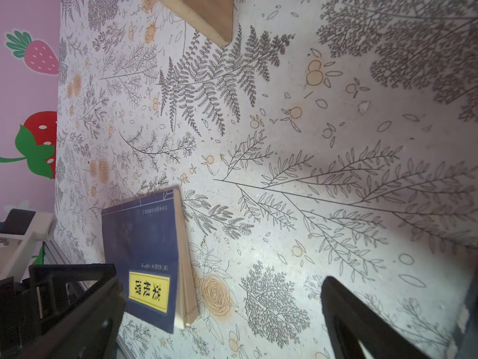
(1) Which way do you shift the gripper sideways to widen the gap between it and the shelved navy book?
Solution: right
(2) To line up with the yellow label, does the gripper go right or left?
Solution: left
